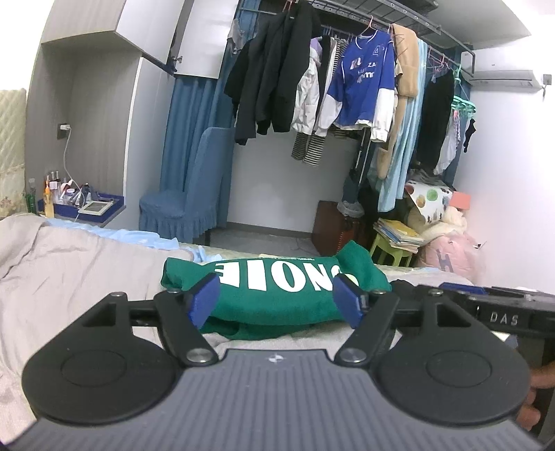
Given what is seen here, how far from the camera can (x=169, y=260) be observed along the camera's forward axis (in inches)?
20.65

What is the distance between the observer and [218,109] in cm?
194.5

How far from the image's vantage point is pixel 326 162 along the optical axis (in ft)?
7.74

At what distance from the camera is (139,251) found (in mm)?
694

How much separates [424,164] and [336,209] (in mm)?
855

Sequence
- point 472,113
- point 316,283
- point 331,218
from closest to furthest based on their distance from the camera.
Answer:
1. point 316,283
2. point 472,113
3. point 331,218

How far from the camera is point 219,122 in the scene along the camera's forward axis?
199.3 centimetres

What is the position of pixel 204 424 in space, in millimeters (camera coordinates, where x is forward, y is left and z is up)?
(39, 15, -43)

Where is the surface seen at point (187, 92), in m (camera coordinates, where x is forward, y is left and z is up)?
(1.892, 0.763, 1.042)

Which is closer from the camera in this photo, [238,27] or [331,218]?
[238,27]

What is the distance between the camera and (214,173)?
63.91 inches

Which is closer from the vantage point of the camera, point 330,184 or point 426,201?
point 426,201

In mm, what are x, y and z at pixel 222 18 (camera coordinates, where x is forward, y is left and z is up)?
(1649, 465, 1655)

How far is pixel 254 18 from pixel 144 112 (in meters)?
1.19

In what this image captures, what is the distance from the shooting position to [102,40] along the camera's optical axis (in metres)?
0.77

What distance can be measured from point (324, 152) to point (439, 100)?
118.7 centimetres

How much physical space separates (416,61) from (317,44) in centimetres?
68.8

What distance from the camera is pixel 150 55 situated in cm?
114.3

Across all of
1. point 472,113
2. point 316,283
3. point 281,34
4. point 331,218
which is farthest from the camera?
point 331,218

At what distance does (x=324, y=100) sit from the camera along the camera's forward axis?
1.52 m

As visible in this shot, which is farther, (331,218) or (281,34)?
(331,218)

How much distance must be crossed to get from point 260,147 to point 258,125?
82.6 centimetres

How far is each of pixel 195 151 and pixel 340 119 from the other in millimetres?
1219
